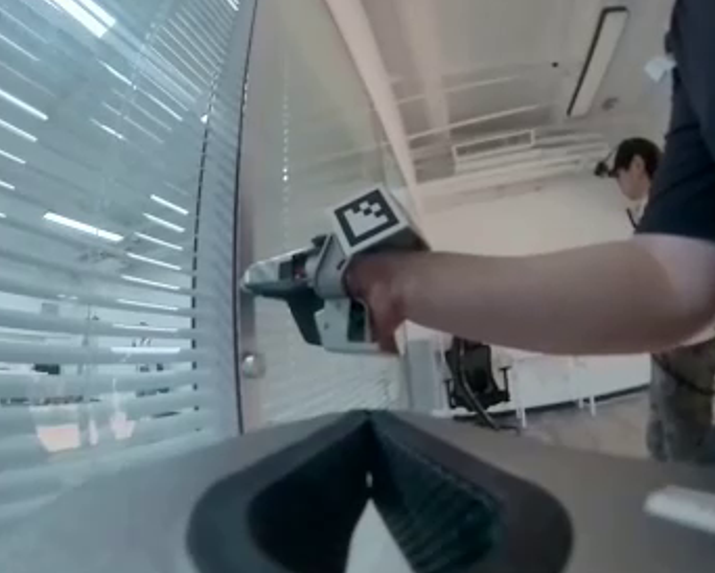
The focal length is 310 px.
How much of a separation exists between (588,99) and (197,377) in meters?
2.982

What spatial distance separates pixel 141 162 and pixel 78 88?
0.302 ft

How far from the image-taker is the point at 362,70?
4.498 ft

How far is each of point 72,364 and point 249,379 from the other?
18.7cm

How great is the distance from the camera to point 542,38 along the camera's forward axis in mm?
1969

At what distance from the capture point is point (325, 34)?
859 millimetres

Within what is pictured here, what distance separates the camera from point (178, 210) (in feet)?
1.000

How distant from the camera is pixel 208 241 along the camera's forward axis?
1.113 feet

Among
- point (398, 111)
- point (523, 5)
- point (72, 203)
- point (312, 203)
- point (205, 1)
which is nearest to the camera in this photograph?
point (72, 203)

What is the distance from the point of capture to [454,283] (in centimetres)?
25.5

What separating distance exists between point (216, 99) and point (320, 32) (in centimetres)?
71.8

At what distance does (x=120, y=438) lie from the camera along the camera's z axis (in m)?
0.215

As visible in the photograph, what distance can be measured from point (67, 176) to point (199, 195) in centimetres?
15.3

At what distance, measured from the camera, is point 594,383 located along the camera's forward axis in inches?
111.94

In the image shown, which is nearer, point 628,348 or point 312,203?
point 628,348

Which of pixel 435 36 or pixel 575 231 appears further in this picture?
pixel 575 231

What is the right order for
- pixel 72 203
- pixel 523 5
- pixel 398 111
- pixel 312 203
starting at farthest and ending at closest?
pixel 398 111 → pixel 523 5 → pixel 312 203 → pixel 72 203

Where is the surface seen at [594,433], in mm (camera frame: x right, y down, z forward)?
(2046, 1316, 2277)

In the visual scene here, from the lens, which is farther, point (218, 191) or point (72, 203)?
point (218, 191)

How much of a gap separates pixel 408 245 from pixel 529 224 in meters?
3.595

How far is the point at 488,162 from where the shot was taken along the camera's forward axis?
2.908 metres

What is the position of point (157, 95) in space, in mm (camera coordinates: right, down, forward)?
(-222, -209, 275)

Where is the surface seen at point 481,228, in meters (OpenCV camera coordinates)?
(1.431, -0.644, 3.446)
